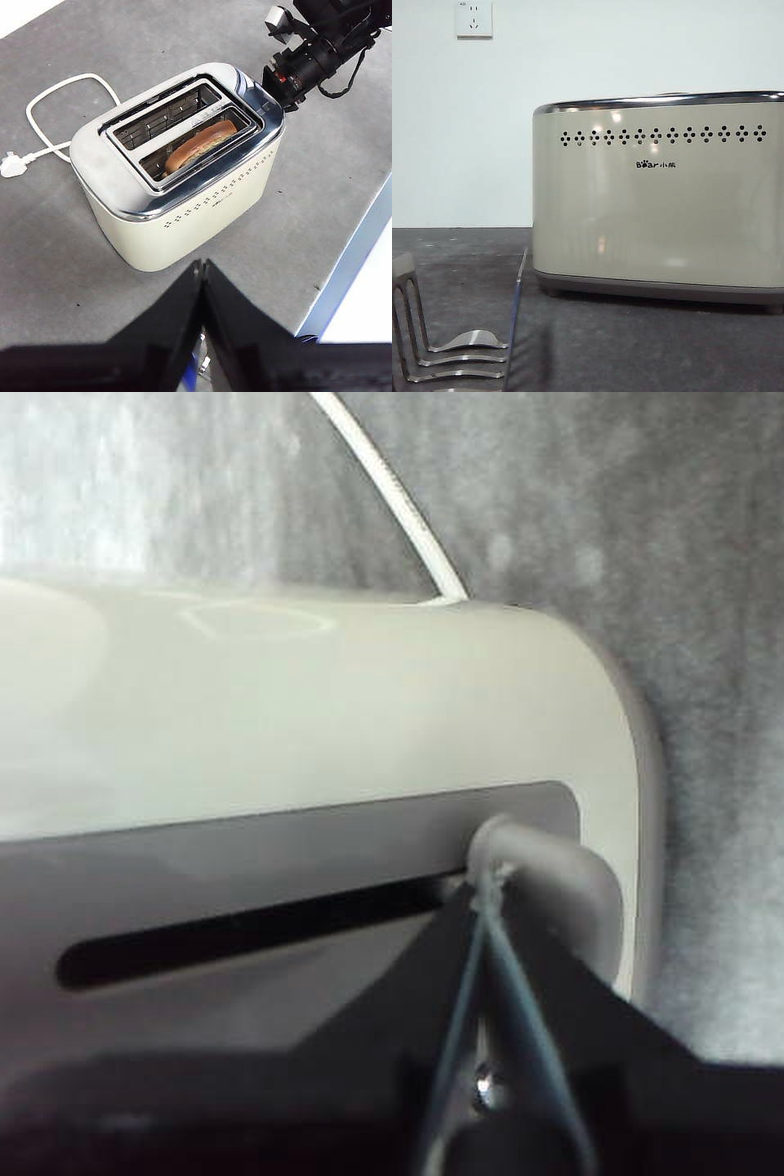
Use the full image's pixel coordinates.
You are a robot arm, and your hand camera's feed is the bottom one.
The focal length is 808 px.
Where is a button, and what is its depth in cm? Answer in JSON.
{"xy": [534, 860], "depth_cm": 13.4}
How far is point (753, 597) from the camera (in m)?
0.169
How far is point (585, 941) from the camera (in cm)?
12.9
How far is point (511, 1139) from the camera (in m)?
0.085
